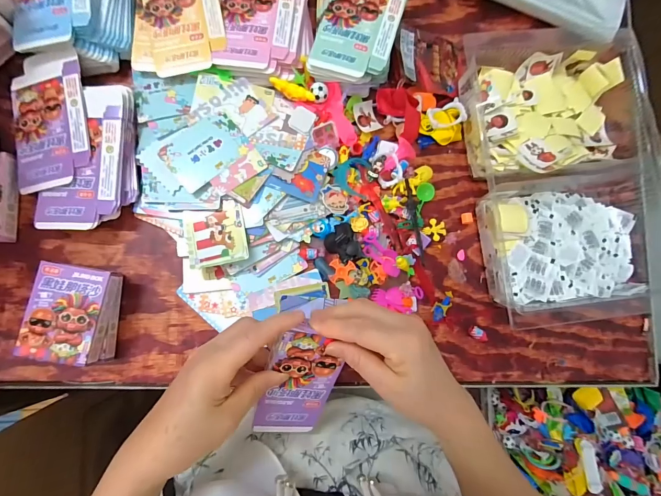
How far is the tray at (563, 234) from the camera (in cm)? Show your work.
Opposite edges: (482, 256), (646, 237)
True span ≈ 19.5 cm
Span in the image = √((646 − 482)² + (256 − 237)²) = 165 px
Focal length ≈ 340 px
Distance = focal length × true span ÷ span in the image = 340 × 19.5 ÷ 165 = 40.2 cm
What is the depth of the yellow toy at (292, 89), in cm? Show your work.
Opposite edges: (270, 82), (315, 98)
True span ≈ 5.6 cm
Span in the image = √((315 − 270)² + (98 − 82)²) = 48 px
Distance = focal length × true span ÷ span in the image = 340 × 5.6 ÷ 48 = 39.7 cm
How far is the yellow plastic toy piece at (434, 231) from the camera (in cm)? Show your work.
Opposite edges: (428, 222), (446, 235)
True span ≈ 2.7 cm
Span in the image = √((446 − 428)² + (235 − 222)²) = 22 px
Distance = focal length × true span ÷ span in the image = 340 × 2.7 ÷ 22 = 41.7 cm
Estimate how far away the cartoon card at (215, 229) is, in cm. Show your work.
Opposite edges: (223, 200), (236, 262)
True span ≈ 6.8 cm
Span in the image = √((236 − 223)² + (262 − 200)²) = 63 px
Distance = focal length × true span ÷ span in the image = 340 × 6.8 ÷ 63 = 36.7 cm
